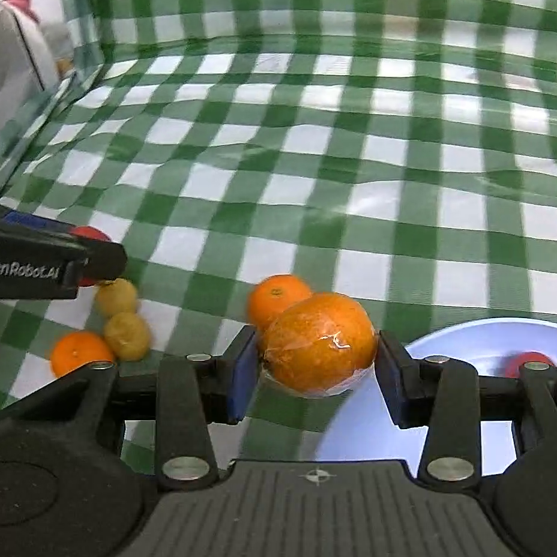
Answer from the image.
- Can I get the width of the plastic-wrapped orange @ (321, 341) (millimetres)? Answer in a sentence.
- A grasp on the plastic-wrapped orange @ (321, 341) requires a jaw opening of about 35 mm.
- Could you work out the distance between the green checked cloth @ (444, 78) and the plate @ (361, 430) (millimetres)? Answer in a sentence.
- The green checked cloth @ (444, 78) and the plate @ (361, 430) are 322 mm apart.
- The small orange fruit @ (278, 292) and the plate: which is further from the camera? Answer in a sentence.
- For the small orange fruit @ (278, 292) versus the plate, the deeper object is the small orange fruit.
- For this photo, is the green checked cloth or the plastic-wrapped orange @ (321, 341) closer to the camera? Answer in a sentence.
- Checking the green checked cloth against the plastic-wrapped orange @ (321, 341), the one with less depth is the plastic-wrapped orange.
